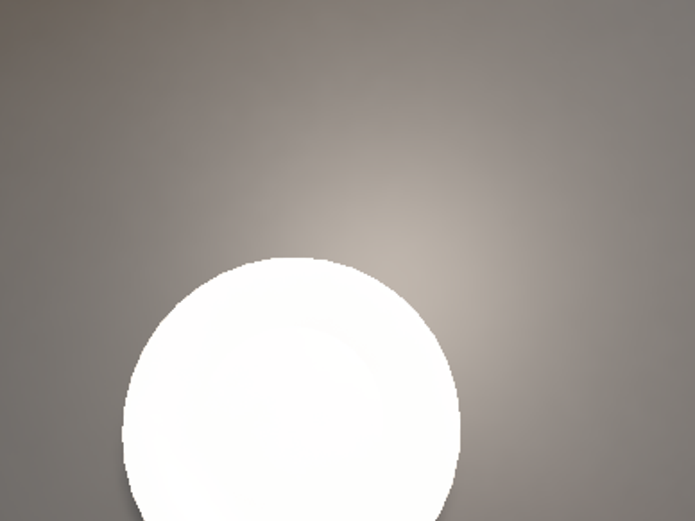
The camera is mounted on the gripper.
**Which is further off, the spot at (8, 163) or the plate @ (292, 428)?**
That would be the spot at (8, 163).

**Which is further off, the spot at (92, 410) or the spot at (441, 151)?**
That would be the spot at (441, 151).

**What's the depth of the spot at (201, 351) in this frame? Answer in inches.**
I'd estimate 13.7 inches.

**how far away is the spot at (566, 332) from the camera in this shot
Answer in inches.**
Its depth is about 14.5 inches.

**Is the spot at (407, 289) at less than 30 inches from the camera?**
yes

